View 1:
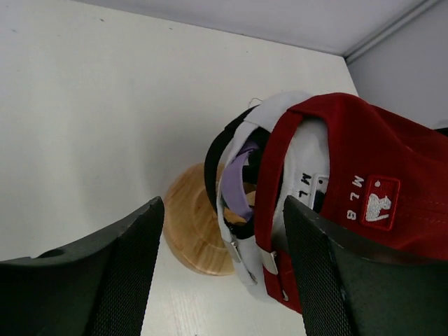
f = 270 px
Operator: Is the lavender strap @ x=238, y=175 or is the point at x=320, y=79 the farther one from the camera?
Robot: point at x=320, y=79
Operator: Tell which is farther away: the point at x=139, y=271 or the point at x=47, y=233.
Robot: point at x=47, y=233
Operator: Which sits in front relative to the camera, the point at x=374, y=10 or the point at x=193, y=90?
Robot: point at x=193, y=90
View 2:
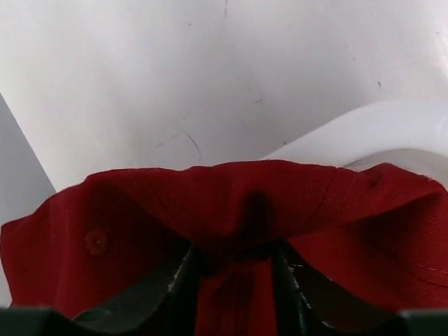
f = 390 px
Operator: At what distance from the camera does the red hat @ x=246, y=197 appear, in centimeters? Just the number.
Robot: 12
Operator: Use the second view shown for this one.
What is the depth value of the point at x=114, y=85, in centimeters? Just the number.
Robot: 28
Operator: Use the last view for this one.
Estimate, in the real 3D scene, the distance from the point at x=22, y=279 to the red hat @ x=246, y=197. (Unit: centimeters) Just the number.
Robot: 9
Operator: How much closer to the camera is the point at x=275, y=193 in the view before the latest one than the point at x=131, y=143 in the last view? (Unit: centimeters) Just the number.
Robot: 10
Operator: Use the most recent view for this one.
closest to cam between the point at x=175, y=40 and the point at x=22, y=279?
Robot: point at x=22, y=279
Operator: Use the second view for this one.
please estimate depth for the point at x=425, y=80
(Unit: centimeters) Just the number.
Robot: 19
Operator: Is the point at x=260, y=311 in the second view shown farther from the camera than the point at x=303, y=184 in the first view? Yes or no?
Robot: no
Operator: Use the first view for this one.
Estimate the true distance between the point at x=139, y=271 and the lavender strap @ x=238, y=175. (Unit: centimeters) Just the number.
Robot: 12
